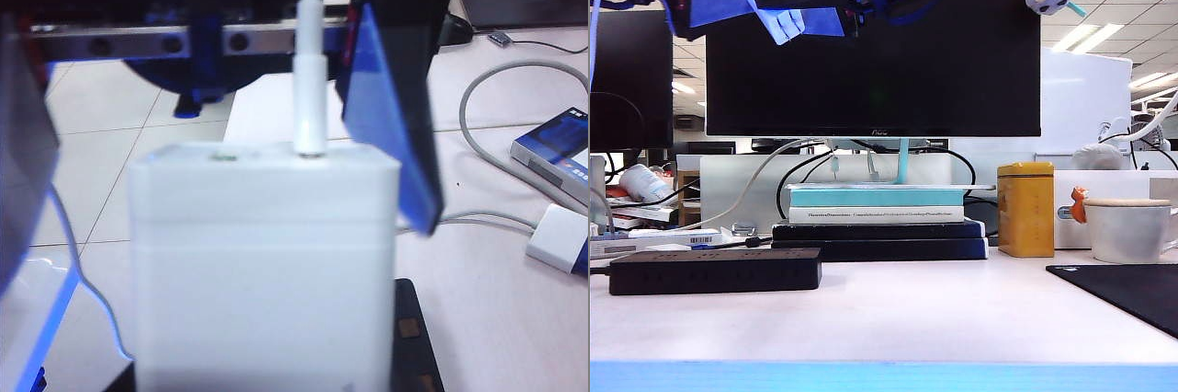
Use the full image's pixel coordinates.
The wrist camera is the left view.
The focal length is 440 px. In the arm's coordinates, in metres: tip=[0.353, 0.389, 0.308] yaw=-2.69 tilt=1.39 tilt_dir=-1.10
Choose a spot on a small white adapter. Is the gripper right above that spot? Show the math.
Small white adapter: pixel (560, 236)
Spot straight below the gripper: (273, 329)
Offset right in the picture ≈ 0.205 m
Offset up in the picture ≈ 0.210 m
Picture right, in the arm's axes = (cos(yaw), sin(yaw)) = (cos(-2.69), sin(-2.69)) = (-0.900, -0.436)
Picture up, in the arm's axes = (-sin(yaw), cos(yaw)) = (0.436, -0.900)
Move = offset right * picture right + offset up * picture up = 0.205 * (-0.900, -0.436) + 0.210 * (0.436, -0.900) = (-0.093, -0.278) m
New position = tip + move = (0.353, 0.389) + (-0.093, -0.278) = (0.260, 0.111) m
Distance to move = sqrt((-0.093)^2 + (-0.278)^2) = 0.293 m
Lined up (within 0.02 m)? 0.293 >= 0.02, so no
